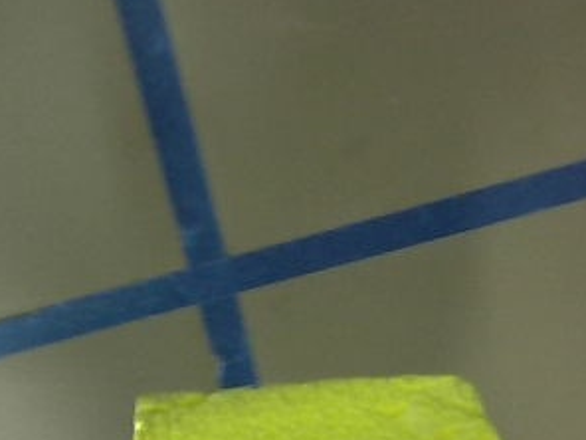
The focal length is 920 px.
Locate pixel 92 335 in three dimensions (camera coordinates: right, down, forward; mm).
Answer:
(-50, 29, 223)

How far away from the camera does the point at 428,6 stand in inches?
8.30

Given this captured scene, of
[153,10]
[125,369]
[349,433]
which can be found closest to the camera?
[349,433]

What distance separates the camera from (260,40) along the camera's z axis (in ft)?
0.682

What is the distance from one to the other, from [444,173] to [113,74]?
3.20 inches

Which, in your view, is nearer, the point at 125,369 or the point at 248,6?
the point at 248,6

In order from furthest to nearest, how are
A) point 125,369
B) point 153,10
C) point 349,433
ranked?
point 125,369 > point 153,10 > point 349,433

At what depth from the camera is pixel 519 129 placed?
22.2 cm

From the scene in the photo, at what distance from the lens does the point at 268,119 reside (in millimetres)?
213

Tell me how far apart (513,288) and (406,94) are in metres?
0.058

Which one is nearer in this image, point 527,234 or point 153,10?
point 153,10

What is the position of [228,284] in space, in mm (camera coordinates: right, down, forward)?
(-16, 16, 224)

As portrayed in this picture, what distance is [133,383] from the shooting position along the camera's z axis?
229mm

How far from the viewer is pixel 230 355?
9.05 inches

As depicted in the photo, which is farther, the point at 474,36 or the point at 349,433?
the point at 474,36

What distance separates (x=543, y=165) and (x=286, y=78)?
2.62 inches

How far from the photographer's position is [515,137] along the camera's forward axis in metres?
0.222

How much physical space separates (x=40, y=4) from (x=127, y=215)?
0.051m

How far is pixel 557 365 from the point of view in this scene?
24.3 cm

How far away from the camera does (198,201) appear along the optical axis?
0.217 m

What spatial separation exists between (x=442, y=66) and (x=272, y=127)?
42mm

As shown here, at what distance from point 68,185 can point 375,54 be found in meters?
0.077

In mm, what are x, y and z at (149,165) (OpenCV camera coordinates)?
(-33, -13, 213)
